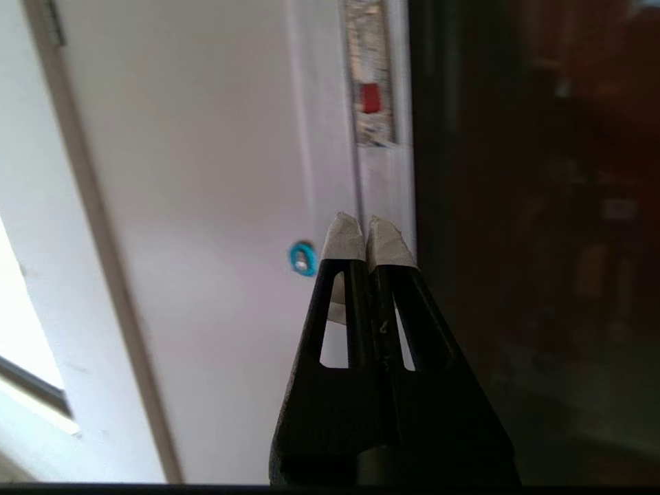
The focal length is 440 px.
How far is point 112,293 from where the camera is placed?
0.880 m

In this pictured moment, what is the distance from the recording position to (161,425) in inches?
39.11

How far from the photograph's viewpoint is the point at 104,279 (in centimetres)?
86.2

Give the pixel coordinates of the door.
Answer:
(585, 227)

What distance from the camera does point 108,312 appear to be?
88.6 cm

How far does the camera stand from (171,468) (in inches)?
40.89

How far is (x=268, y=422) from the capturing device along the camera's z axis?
0.777 m
